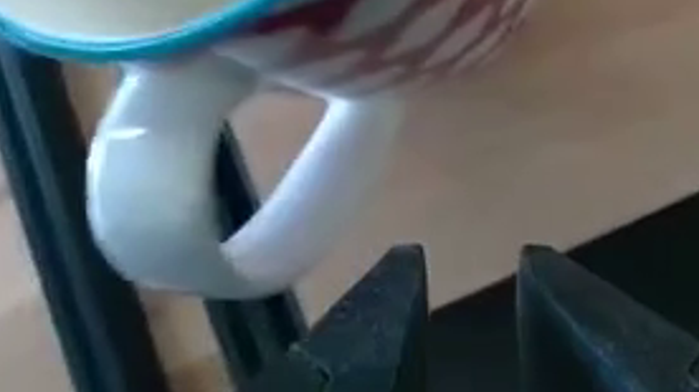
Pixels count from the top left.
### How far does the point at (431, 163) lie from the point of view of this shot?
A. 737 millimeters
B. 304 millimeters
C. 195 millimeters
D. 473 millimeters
C.

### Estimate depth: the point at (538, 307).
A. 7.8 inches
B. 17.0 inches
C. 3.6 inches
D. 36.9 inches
C.

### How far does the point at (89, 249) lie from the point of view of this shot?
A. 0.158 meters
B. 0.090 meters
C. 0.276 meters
C.

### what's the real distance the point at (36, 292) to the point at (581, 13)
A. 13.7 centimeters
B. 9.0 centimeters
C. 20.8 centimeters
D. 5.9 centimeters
C.

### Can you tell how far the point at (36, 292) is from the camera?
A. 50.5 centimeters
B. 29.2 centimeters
B.

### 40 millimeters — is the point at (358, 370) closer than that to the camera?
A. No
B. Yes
A.

